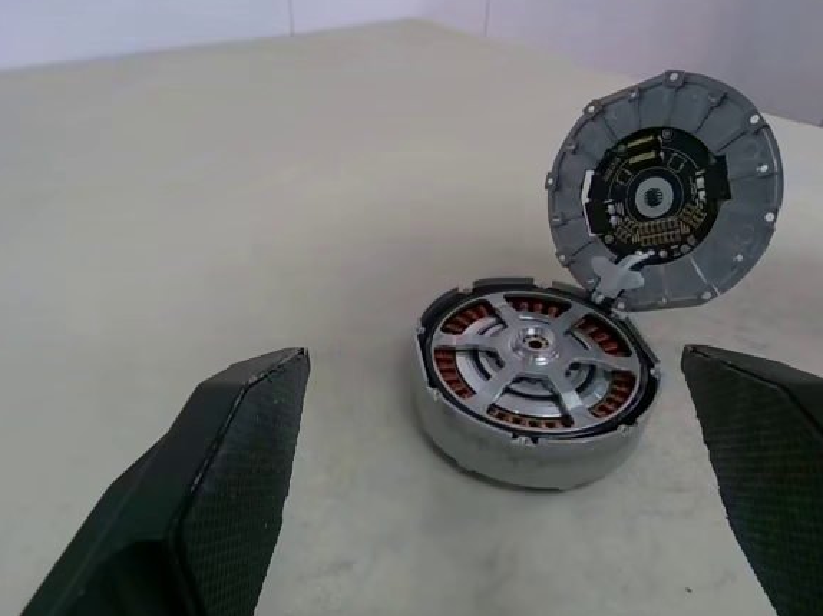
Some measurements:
Suppose someone at the camera is told the lid is rightward of the round pale metal motor housing. Were they told the truth?
=> yes
Which way should the wrist camera pan, left or right, to bring the round pale metal motor housing to the middle of the image?
=> right
If this photo were printed on thin paper, held up to a light and viewed from the back, on which side would the lid be: left or right?
=> left
